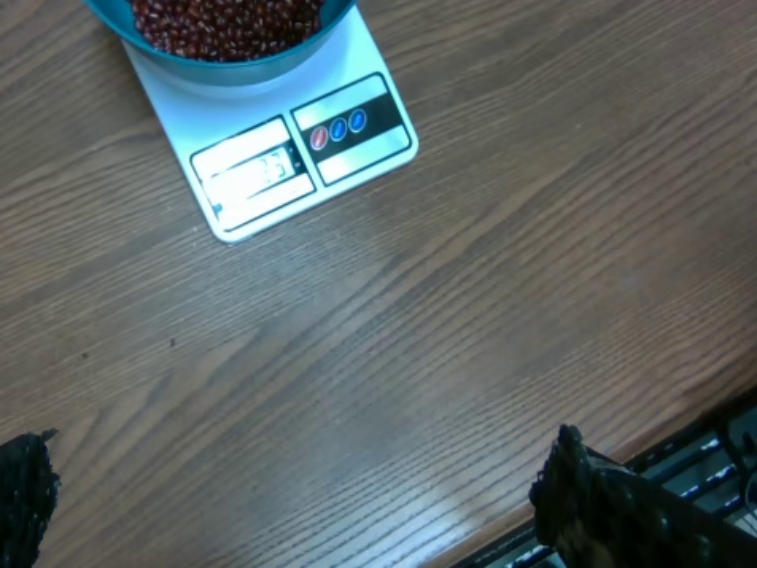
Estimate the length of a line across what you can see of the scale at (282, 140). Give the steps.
Physical span ≈ 15.2 cm
Opposite edges: (171, 147), (378, 51)
Span in pixels = sqrt((378 - 171)^2 + (147 - 51)^2) = 228 px
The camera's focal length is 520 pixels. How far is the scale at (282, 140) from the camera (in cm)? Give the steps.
Distance from the camera = focal length * physical span / span in pixels = 520 * 15.2 / 228 = 34.7 cm
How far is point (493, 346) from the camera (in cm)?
36.0
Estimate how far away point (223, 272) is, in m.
0.351
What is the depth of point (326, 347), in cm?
35.2
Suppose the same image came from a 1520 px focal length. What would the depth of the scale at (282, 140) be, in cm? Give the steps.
Distance from the camera = focal length * physical span / span in pixels = 1520 * 15.2 / 228 = 101.3 cm
